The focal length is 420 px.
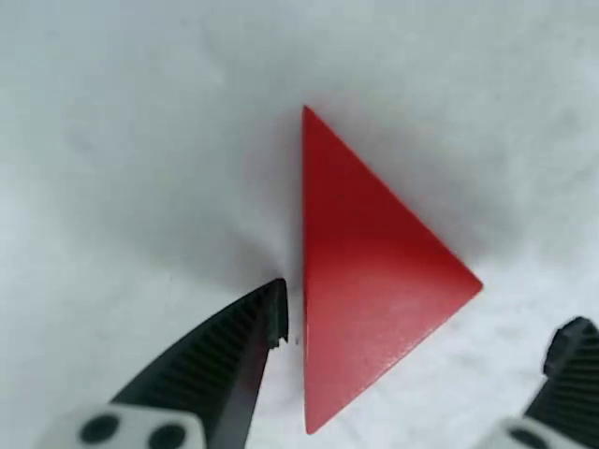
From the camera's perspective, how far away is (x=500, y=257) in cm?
12.3

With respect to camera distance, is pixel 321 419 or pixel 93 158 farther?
pixel 321 419

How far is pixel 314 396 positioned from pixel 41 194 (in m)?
0.096

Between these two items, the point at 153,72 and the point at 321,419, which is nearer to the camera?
the point at 153,72

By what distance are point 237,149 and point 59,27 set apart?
4.7 cm

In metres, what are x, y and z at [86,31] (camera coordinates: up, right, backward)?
(0.044, -0.051, -0.096)

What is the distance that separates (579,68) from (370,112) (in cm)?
5.2

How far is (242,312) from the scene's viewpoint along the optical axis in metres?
0.108

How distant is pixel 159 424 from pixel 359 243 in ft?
0.207

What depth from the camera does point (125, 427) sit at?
0.234 feet

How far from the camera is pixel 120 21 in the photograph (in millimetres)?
96

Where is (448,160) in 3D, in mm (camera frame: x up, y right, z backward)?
(17, 36, -111)

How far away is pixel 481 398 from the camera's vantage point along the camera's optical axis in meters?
0.144

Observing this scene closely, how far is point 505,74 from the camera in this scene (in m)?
0.104

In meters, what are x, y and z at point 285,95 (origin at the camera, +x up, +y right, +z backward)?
(0.032, -0.006, -0.103)

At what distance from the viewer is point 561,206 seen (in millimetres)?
118

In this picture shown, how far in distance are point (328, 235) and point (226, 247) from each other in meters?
0.029

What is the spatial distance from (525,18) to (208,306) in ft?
0.367

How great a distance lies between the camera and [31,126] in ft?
0.341

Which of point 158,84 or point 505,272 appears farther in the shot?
point 505,272

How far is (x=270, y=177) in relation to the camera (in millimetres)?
111
